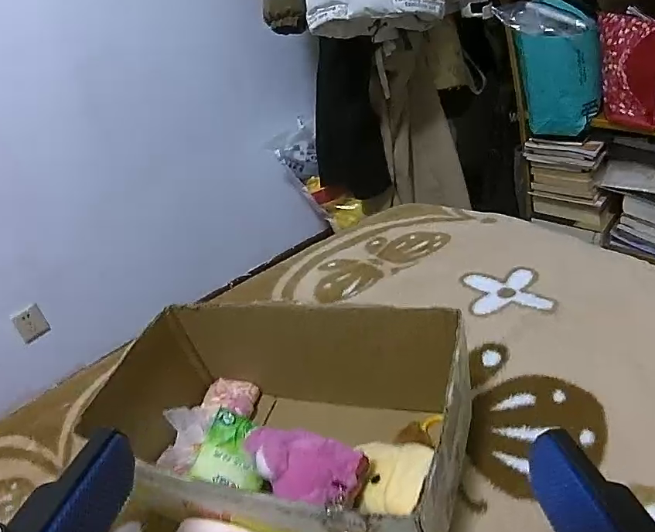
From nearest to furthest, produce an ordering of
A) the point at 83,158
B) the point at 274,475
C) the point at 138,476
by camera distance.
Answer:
the point at 274,475, the point at 138,476, the point at 83,158

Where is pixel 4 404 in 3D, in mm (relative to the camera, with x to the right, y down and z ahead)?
(-938, 385, 1107)

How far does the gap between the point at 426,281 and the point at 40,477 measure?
0.479 metres

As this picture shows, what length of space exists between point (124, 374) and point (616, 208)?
113.7 centimetres

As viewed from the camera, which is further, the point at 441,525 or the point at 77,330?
the point at 77,330

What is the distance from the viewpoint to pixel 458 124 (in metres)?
1.185

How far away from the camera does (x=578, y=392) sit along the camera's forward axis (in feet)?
1.107

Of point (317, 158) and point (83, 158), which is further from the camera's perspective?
point (317, 158)

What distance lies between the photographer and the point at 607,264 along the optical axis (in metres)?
0.475

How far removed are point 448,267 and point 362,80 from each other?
2.476 feet

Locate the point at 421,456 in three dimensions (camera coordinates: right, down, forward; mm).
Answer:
(53, 107, 251)

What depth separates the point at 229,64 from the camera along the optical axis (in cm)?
124.0

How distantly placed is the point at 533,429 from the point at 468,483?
67mm

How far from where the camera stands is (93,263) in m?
1.187

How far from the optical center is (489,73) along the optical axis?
1.177 metres

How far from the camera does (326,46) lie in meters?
1.123

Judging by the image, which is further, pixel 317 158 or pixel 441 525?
pixel 317 158

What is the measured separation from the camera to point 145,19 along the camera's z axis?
1075mm

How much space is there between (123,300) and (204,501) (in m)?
1.126

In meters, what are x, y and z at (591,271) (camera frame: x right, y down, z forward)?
(0.292, 0.003, 0.472)

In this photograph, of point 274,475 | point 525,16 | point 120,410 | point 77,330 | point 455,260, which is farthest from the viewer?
point 77,330

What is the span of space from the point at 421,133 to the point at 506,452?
102.2 centimetres

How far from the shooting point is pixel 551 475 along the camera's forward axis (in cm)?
9.0
